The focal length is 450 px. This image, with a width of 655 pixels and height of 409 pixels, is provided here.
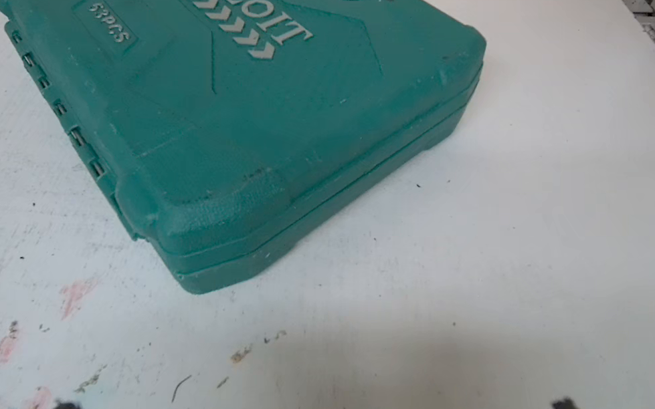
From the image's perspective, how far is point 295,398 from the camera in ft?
0.626

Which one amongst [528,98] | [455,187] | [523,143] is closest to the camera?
[455,187]

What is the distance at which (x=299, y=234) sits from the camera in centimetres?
22.4

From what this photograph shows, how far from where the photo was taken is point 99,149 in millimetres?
207

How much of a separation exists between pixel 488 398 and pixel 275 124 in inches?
5.68

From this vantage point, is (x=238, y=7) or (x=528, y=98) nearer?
(x=238, y=7)

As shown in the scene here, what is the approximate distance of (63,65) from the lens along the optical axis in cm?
23.1

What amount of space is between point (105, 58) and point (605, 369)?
0.913 feet

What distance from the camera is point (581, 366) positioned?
0.204 metres

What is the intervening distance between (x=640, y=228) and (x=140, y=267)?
268 mm

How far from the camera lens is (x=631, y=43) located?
1.230 feet

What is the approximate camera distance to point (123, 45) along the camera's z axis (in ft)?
0.784

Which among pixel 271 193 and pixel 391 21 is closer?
pixel 271 193

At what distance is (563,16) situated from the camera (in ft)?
1.294

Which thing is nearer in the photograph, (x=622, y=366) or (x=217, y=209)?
(x=217, y=209)

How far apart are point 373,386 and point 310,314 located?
0.040 meters

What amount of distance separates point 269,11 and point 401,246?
14.9 cm

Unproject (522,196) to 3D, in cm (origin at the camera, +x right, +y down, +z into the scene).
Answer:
(11.1, -0.5, 25.9)

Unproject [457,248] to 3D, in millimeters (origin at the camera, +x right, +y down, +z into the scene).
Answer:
(67, 21, 236)

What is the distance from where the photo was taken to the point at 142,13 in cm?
25.7

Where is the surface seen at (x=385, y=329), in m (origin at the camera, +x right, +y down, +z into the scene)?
(0.026, 0.053, 0.209)

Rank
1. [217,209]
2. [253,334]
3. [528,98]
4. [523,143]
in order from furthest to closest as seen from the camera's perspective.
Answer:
[528,98] → [523,143] → [253,334] → [217,209]

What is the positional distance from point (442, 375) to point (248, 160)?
121 millimetres
